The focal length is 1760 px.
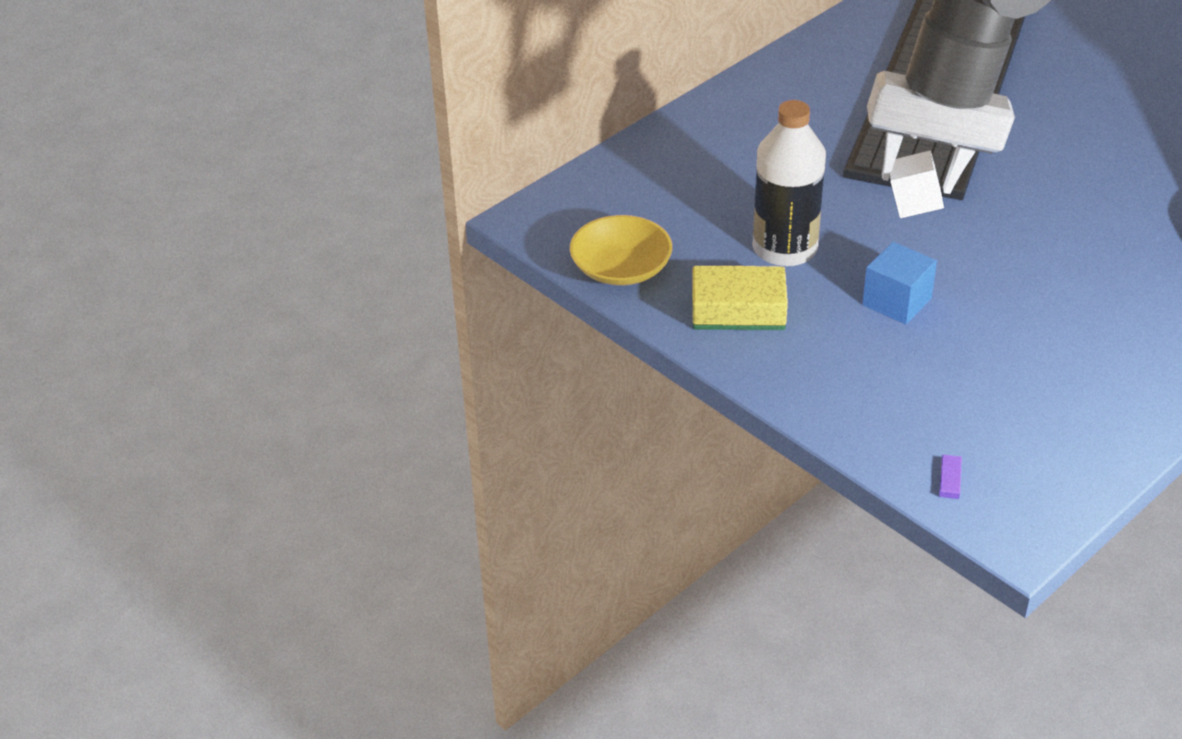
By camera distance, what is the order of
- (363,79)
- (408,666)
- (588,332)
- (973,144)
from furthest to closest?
(363,79) → (408,666) → (588,332) → (973,144)

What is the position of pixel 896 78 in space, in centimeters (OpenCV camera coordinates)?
(24.8, -23.7, 143.4)

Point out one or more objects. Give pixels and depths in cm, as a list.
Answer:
- cube (899,283): 169.5 cm

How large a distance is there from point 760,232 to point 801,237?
0.04 metres

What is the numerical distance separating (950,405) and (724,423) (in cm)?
85.0

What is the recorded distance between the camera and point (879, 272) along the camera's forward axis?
1705 millimetres

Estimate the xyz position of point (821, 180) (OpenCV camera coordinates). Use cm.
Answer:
(22.7, -18.6, 174.0)

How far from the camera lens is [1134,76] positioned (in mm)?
2026

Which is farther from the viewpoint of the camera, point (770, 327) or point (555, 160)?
point (555, 160)

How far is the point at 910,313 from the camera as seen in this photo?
5.634 ft

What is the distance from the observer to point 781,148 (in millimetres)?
1710

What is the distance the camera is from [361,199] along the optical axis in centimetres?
335.9

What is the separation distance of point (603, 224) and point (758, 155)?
18.3 centimetres

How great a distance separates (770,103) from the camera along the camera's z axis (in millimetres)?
2002

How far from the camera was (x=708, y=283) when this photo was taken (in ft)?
5.65

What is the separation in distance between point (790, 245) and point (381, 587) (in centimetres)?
111.8

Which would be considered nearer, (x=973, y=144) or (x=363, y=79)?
(x=973, y=144)

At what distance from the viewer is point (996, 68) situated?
1.40m
